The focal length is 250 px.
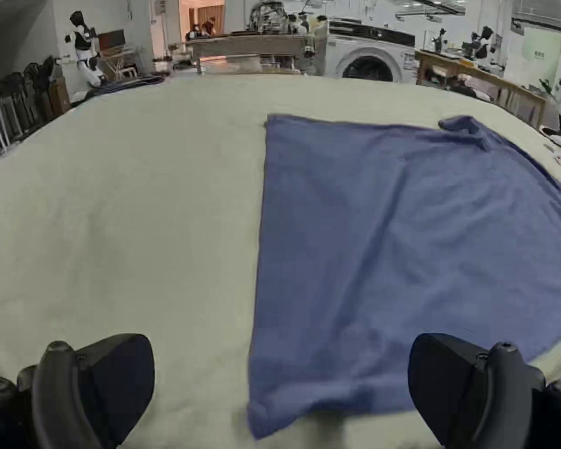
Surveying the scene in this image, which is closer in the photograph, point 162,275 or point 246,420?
point 246,420

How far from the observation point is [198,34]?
2709mm

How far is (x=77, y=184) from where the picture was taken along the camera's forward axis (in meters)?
0.300

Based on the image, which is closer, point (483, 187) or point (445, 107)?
point (483, 187)

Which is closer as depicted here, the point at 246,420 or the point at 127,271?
the point at 246,420

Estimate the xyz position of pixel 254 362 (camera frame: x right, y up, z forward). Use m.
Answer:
(-0.018, -0.097, 0.160)

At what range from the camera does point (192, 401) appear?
13.5 cm

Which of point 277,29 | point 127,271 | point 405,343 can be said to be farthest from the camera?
point 277,29

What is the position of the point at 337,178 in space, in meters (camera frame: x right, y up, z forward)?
(0.072, 0.058, 0.311)

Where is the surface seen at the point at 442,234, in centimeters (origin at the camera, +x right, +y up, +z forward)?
(18.0, -1.3, 24.3)

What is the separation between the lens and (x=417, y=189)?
0.992 feet

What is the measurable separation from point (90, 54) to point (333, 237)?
4043 millimetres

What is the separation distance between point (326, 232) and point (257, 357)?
5.33 inches

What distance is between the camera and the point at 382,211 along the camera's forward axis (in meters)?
0.267

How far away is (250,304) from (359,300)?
3.46 inches

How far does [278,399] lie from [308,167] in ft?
0.886

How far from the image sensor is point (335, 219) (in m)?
0.258

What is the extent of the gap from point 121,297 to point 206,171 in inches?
7.62

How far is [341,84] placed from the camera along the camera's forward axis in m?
0.805

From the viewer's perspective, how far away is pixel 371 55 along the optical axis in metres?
1.263

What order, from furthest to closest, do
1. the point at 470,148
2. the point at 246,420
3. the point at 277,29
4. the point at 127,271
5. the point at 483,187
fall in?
the point at 277,29, the point at 470,148, the point at 483,187, the point at 127,271, the point at 246,420

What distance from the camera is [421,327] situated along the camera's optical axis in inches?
6.92

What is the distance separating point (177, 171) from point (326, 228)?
21.2 cm
